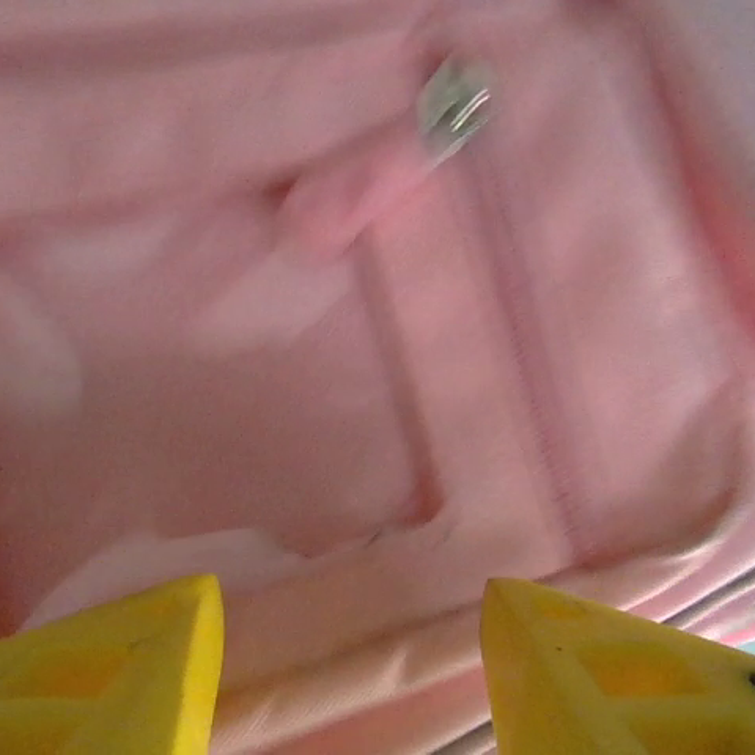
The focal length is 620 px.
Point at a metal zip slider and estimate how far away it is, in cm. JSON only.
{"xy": [453, 103], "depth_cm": 11.2}
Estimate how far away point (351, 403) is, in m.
0.113
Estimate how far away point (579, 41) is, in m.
0.124
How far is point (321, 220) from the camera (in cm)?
11.2
